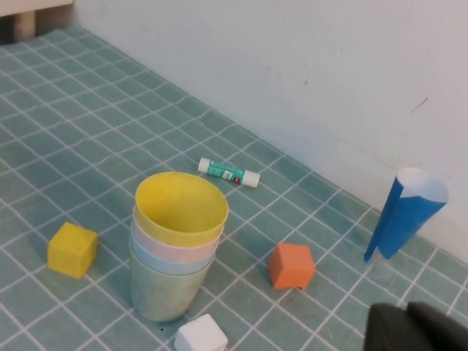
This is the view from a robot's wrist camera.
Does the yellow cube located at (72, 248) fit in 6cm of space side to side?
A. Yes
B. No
A. Yes
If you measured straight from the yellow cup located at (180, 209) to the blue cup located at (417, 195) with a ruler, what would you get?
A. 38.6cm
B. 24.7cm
B. 24.7cm
